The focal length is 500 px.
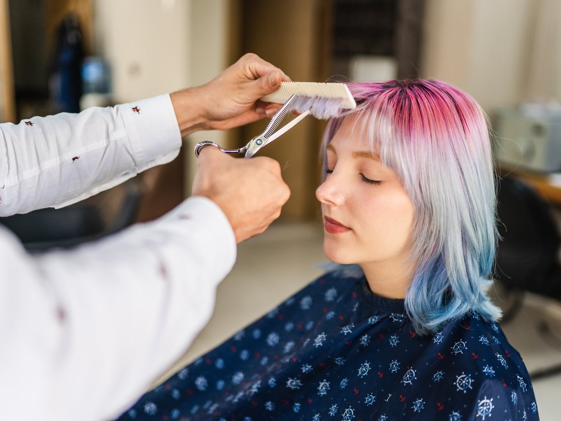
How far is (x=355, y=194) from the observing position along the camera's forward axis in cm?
105

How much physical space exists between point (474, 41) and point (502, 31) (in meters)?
0.27

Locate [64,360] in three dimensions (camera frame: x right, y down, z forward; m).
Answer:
(-0.21, 0.15, 0.50)

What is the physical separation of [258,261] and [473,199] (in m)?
3.03

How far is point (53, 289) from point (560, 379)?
8.68 ft

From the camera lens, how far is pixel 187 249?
0.60 metres

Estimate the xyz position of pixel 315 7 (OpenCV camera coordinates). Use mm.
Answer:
(324, -1879, 4644)

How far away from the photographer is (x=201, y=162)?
0.76 metres

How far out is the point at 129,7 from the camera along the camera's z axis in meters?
3.62

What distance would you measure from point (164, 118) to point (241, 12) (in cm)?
467

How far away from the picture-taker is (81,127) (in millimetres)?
1013

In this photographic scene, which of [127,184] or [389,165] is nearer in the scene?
[389,165]

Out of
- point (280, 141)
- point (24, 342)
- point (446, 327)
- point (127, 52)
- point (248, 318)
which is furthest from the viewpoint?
point (280, 141)

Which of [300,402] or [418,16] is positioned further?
[418,16]

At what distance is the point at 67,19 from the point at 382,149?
348 cm

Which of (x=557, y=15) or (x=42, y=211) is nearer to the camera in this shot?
(x=42, y=211)

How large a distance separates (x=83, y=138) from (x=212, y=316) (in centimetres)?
214

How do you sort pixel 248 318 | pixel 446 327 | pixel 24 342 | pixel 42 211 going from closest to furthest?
pixel 24 342 < pixel 446 327 < pixel 42 211 < pixel 248 318

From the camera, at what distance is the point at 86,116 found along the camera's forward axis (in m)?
1.03

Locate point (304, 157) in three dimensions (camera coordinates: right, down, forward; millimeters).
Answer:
(237, -526, 5013)

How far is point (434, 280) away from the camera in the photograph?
1.08 meters

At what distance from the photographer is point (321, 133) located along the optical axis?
4.86m

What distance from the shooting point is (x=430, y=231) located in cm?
105
